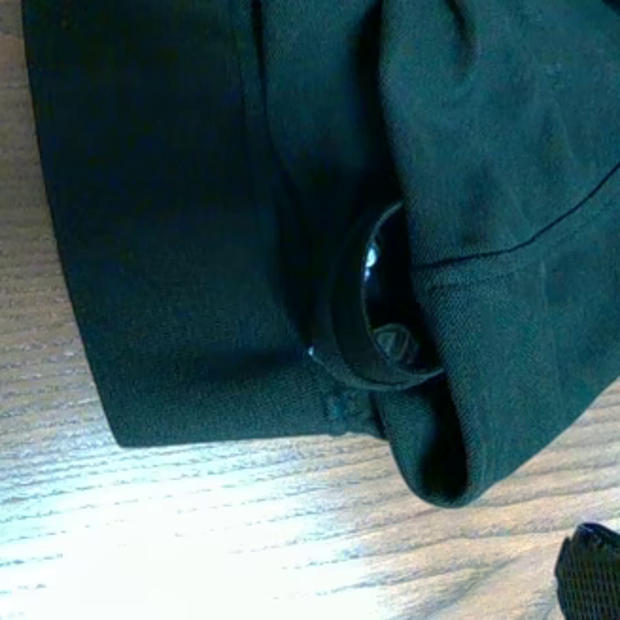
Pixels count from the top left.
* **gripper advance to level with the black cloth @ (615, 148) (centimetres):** 14.9
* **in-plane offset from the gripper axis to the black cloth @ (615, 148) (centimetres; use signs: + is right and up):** (11.9, 3.9)
